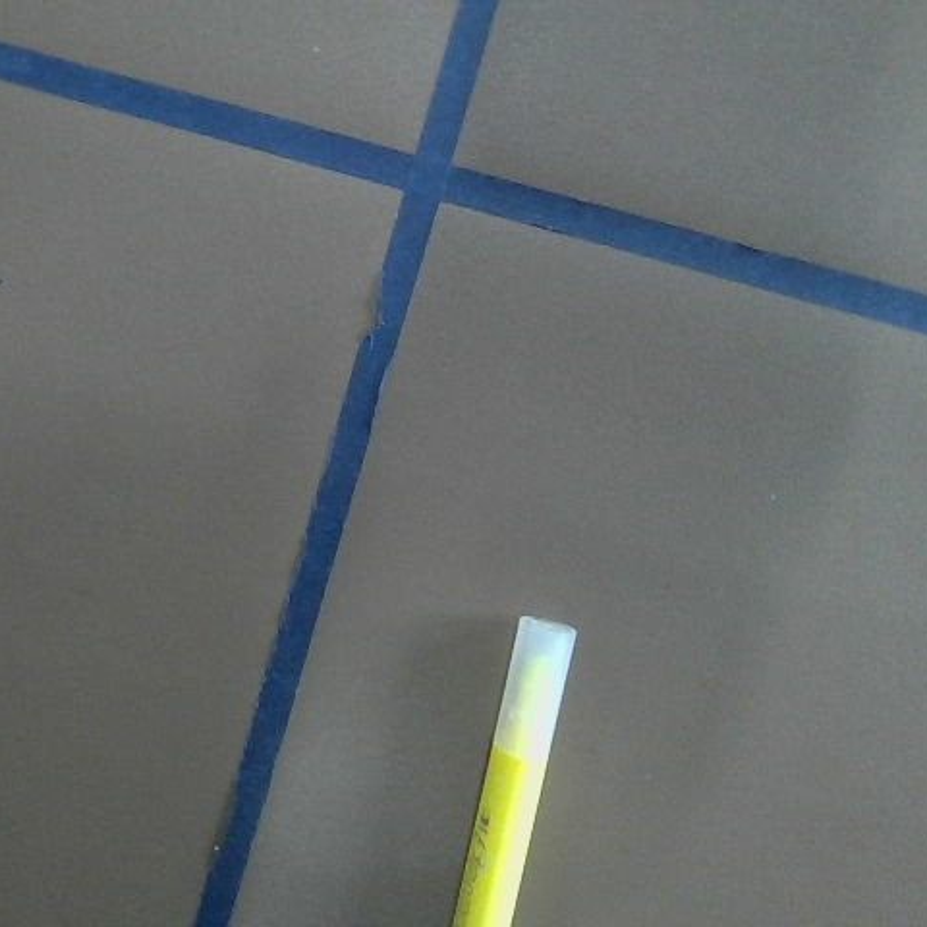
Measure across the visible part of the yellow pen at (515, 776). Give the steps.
Physical span ≈ 1.5 cm
Endpoints: (487, 770), (542, 782)
Span in the image = √((542 − 487)² + (782 − 770)²) = 56 px
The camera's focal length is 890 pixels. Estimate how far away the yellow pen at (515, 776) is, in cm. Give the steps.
Depth = focal length × physical span / span in the image = 890 × 1.5 / 56 = 23.8 cm
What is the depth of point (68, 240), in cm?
25.2
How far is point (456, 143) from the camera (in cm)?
24.5
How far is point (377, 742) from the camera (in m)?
0.255
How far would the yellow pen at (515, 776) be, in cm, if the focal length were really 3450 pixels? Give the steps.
Depth = focal length × physical span / span in the image = 3450 × 1.5 / 56 = 92.4 cm
